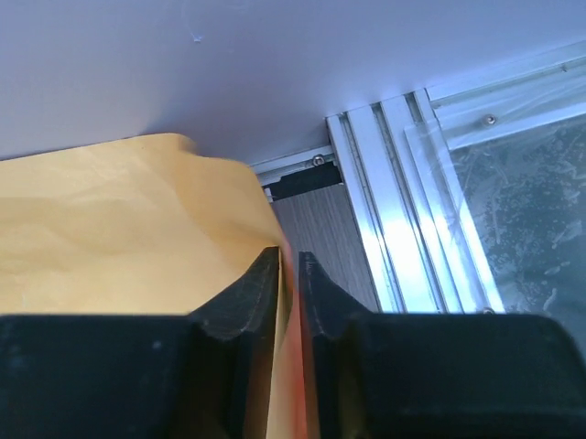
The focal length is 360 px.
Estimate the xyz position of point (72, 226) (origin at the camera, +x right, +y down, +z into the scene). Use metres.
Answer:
(-0.182, 0.006, 0.293)

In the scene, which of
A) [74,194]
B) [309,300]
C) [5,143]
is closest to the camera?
[309,300]

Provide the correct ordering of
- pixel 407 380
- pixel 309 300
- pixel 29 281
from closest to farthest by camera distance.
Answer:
pixel 407 380 → pixel 309 300 → pixel 29 281

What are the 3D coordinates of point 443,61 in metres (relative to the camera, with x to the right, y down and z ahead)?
(0.117, -0.123, 0.278)

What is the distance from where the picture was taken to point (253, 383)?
0.071 metres

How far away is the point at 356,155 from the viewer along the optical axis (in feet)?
1.025

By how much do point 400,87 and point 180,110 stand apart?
7.06 inches

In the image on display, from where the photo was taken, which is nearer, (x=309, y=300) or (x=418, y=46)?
(x=309, y=300)

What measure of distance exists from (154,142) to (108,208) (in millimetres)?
67

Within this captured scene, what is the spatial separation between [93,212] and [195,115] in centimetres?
11.6

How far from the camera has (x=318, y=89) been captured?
0.275 meters

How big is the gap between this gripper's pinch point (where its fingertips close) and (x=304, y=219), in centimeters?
15.7

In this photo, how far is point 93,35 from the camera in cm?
18.3

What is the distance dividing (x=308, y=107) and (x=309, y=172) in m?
0.063

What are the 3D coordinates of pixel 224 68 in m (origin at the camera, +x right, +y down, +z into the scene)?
(-0.045, -0.097, 0.228)

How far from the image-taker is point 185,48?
20.6 centimetres

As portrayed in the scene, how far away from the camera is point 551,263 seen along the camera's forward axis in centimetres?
26.4

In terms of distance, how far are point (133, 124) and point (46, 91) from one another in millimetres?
59

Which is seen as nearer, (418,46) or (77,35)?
(77,35)

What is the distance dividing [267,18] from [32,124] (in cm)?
17.3

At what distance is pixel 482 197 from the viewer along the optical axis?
283 mm

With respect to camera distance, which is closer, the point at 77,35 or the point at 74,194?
the point at 77,35

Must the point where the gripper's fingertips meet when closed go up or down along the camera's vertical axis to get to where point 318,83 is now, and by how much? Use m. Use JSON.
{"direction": "up", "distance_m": 0.119}

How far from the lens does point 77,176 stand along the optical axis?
0.279m

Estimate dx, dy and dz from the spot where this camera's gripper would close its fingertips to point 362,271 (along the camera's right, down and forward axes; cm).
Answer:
(5.7, 2.4, 13.9)

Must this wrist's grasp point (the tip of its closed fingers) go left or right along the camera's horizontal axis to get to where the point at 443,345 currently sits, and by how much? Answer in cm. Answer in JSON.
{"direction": "right", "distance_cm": 1.7}

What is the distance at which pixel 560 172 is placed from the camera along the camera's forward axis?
279 mm
